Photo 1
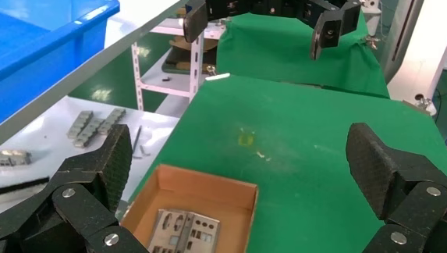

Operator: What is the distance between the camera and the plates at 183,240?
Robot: Roughly 20.3 inches.
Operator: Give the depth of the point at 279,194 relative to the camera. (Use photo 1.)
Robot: The depth is 24.7 inches.
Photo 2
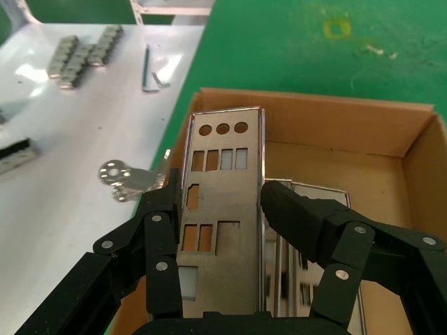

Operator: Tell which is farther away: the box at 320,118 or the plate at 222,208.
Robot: I'd go with the box.
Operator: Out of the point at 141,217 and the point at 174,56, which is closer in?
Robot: The point at 141,217 is closer to the camera.
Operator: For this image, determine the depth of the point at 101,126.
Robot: I'd say 18.2 inches.
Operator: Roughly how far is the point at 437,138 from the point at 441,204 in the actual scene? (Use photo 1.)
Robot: That's roughly 31.9 inches.
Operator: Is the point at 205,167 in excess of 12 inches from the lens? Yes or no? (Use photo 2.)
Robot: no
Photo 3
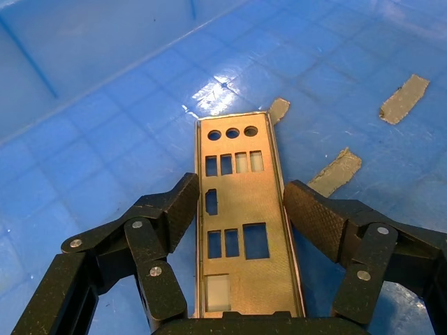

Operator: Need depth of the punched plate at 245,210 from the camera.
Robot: I'd estimate 6.4 inches.
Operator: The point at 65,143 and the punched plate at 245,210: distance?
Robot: Straight line: 5.0 inches.
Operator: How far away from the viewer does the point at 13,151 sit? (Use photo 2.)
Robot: The point at 13,151 sits about 16.3 inches away.
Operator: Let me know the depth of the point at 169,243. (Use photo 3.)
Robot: 4.8 inches or so.
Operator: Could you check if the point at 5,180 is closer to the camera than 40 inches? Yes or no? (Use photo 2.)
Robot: yes
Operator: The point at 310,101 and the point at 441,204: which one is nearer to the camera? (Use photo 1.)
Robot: The point at 441,204.
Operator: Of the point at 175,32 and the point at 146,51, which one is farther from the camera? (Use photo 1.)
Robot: The point at 146,51, I'd say.
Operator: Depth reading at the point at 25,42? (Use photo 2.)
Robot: That's 24.6 inches.
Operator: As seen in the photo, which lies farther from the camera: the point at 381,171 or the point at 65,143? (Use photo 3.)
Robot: The point at 65,143 is deeper.
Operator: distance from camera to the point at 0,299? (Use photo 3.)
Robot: Maybe 5.7 inches.
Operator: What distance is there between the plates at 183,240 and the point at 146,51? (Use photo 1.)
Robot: About 92.3 inches, straight-line.
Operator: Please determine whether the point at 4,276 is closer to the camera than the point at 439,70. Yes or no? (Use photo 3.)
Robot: yes
